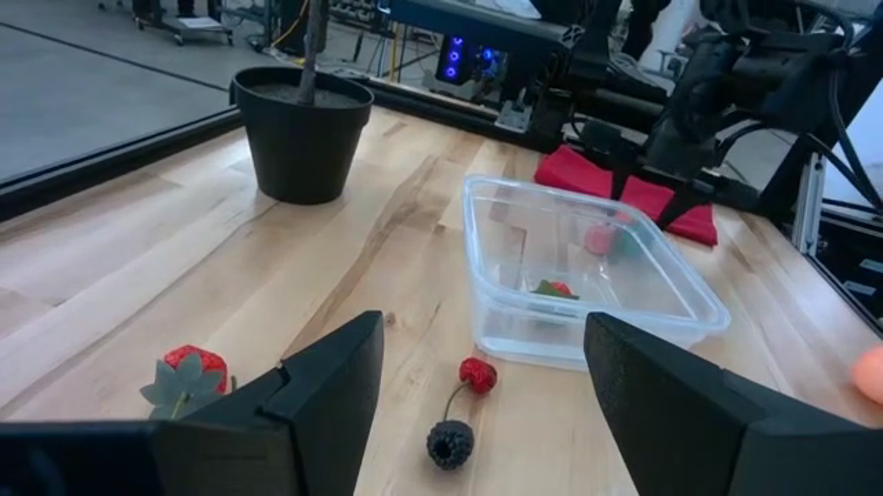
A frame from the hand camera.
1. Side offset from my fingertips to the potted plant?
left 12.2 cm
2. Is the dark berry at 449,440 within a radius of 6.4 cm around the gripper fingertips? Answer yes or no.
no
3. If the end effector travels 14 cm straight along where it's pointed, does it stop short of the potted plant? Answer yes or no.
yes
4. To point directly at the potted plant, which way does the arm need to shift in the wrist camera view, upward or downward?
up
